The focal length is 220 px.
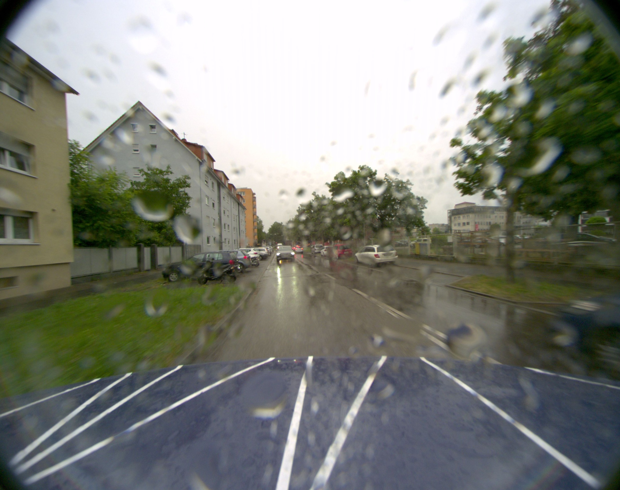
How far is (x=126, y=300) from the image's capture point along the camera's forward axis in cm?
664

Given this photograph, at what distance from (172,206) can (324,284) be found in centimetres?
1683

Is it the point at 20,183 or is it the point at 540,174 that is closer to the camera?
the point at 540,174

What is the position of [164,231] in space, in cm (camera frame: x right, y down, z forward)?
(-1224, -138, 1820)

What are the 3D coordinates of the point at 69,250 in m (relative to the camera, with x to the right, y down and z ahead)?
(-10.92, 0.12, 9.83)

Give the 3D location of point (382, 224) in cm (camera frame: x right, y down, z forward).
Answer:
(972, -308, 2972)

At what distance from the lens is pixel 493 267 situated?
1141cm

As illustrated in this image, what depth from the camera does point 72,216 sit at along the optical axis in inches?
412

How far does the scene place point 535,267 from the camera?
9.56m

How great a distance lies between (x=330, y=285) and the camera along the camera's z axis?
9041mm

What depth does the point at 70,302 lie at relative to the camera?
730 centimetres

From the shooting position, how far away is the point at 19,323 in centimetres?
461

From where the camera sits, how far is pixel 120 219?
460 inches

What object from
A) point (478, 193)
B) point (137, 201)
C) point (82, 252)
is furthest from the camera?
point (137, 201)

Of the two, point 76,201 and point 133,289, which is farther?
point 76,201

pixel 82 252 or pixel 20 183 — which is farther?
pixel 82 252

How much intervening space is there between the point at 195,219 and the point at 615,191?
106 ft

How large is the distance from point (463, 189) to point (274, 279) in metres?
8.89

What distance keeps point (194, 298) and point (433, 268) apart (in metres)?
12.3

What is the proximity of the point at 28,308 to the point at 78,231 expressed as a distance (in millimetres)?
5339

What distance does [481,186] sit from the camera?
24.1ft

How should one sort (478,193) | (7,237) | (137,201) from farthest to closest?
1. (137,201)
2. (7,237)
3. (478,193)

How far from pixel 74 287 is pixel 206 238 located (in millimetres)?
18748
